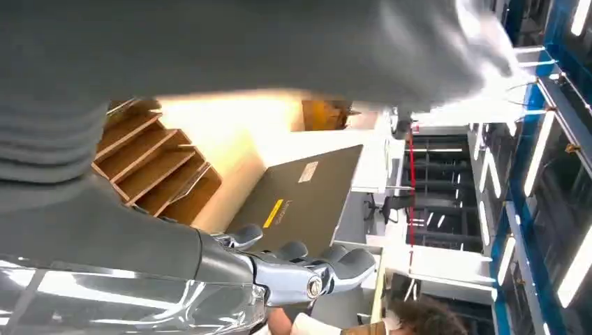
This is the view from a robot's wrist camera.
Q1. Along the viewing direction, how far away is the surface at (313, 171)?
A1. 619 mm

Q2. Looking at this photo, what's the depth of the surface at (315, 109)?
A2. 952 mm

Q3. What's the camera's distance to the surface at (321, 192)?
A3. 540 mm

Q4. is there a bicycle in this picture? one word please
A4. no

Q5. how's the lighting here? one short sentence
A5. it's bright, with some overexposed white patches and glowing strip lights.

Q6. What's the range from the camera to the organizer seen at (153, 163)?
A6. 356 mm

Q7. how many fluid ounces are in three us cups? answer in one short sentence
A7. three us cups is 24 us fluid ounces.

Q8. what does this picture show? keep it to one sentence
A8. a sideways view from a robot's wrist shows its dark mechanical hand near a flat dark grey item with a yellow label, with wooden shelf compartments on one side and a big indoor space with blue beams and strip lights on the other.

